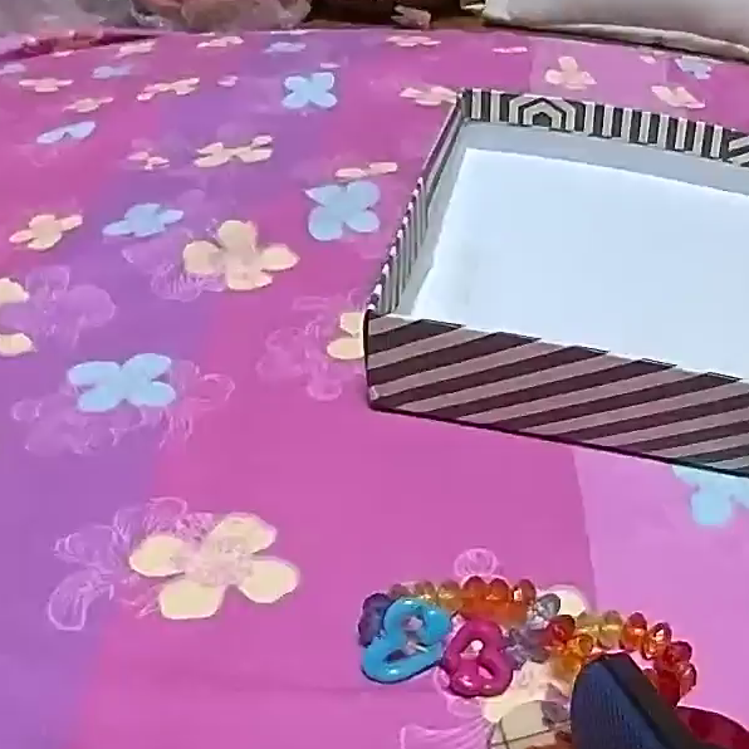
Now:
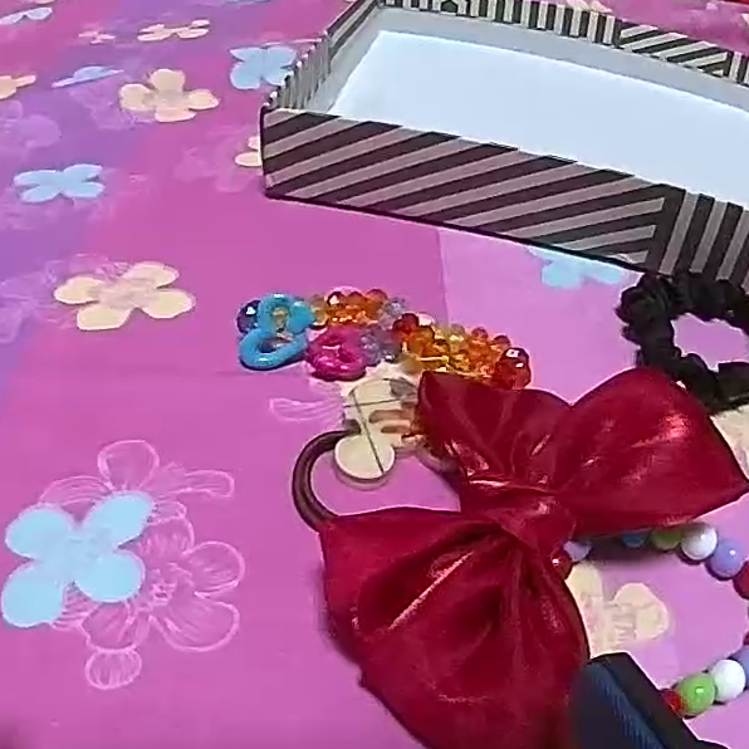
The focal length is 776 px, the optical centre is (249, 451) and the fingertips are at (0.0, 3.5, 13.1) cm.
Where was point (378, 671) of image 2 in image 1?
out of view
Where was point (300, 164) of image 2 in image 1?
[414, 376]
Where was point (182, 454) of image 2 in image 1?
out of view
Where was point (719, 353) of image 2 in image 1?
out of view
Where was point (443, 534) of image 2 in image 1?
out of view
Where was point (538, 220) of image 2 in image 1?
[688, 440]
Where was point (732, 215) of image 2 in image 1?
out of view
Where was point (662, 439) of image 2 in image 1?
out of view
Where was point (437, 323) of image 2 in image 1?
[590, 611]
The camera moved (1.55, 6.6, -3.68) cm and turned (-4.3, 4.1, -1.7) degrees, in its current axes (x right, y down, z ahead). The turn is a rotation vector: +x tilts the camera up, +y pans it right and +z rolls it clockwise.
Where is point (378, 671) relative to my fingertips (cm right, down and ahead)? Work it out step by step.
Same point in image 1: out of view, so can't triangulate
Estimated depth ≈ 14.8 cm
Right of the camera ≈ 2.6 cm
Down from the camera ≈ 4.4 cm
From the fingertips = (right, down, depth) - fingertips = (2.6, 4.4, 14.8) - (0.0, 3.5, 13.1) = (2.6, 0.9, 1.7) cm
Between the fingers? maybe
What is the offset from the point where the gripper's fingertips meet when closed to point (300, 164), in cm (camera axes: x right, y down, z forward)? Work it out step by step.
Same point in image 1: (414, 376)
Lens distortion: too large to triangulate
Estimated depth ≈ 27.1 cm
Right of the camera ≈ 1.9 cm
Down from the camera ≈ -10.6 cm
From the fingertips = (right, down, depth) - fingertips = (1.9, -10.6, 27.1) - (0.0, 3.5, 13.1) = (1.9, -14.1, 14.0) cm
Between the fingers? no
